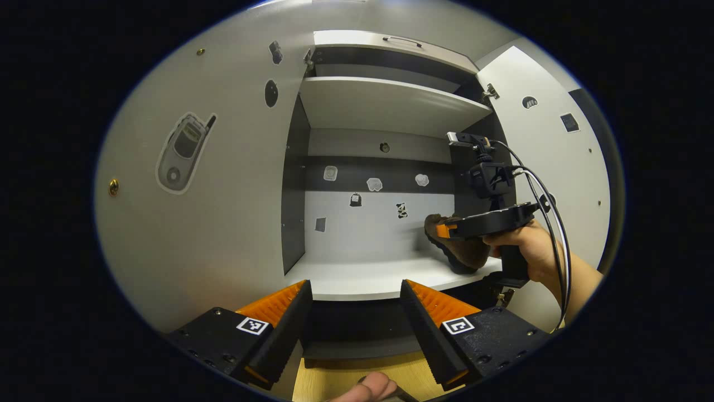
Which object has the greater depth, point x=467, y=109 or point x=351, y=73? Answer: point x=351, y=73
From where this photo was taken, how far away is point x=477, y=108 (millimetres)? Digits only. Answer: 329
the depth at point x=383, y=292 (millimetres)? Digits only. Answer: 239
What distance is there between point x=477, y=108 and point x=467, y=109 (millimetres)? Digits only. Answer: 31
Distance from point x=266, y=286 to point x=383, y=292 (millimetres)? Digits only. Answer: 167
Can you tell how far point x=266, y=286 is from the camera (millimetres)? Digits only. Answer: 179
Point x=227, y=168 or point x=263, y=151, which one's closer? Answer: point x=227, y=168
